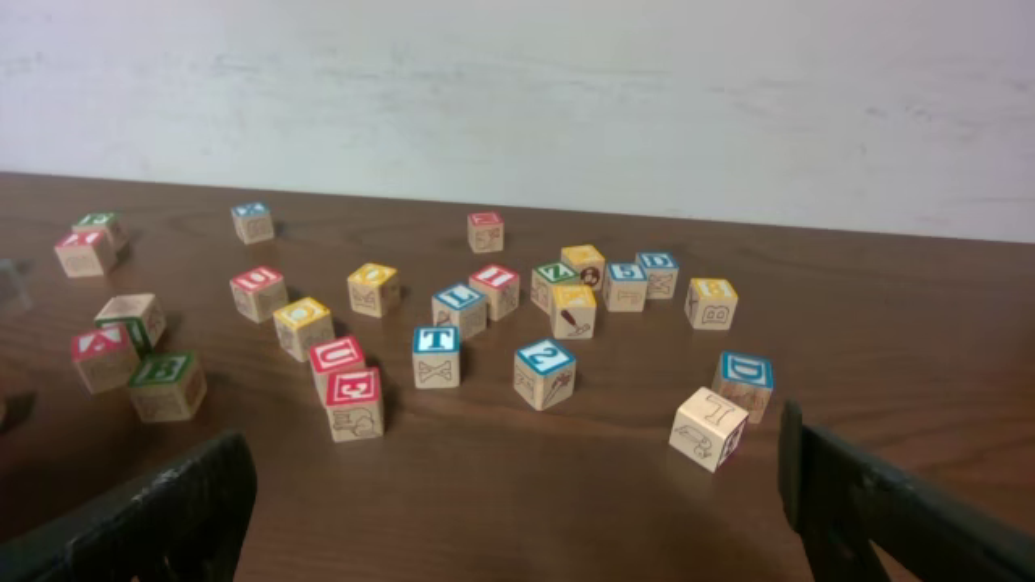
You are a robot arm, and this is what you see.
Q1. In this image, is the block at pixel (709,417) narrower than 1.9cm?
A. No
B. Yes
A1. A.

